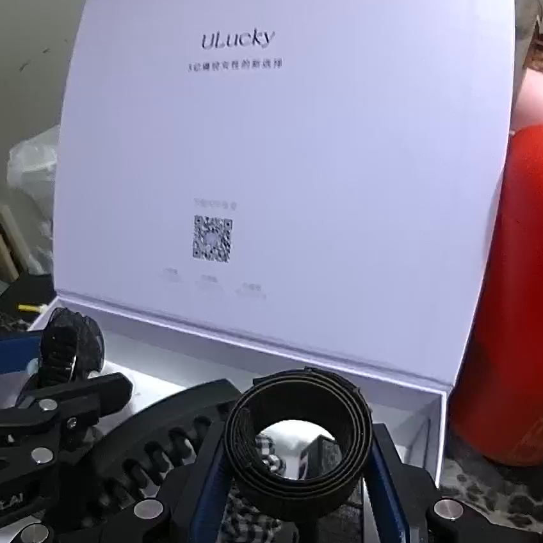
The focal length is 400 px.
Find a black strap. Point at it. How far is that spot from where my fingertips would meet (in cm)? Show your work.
Where the fingertips would meet: pixel (303, 437), depth ≈ 12.9 cm
Black strap: pixel (315, 396), depth ≈ 11.8 cm
Forward = object depth − fingertip depth = 11.8 − 12.9 = -1.1 cm
Right of the fingertips ≈ 0.4 cm
Down from the fingertips ≈ -1.6 cm
Distance = √(forward² + right² + down²) = √((-1.1)² + 0.4² + (-1.6)²) = 2.0 cm
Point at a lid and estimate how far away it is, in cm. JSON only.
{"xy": [287, 121], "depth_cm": 14.0}
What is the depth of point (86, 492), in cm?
14.0
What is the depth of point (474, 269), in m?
0.14
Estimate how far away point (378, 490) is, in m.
0.09
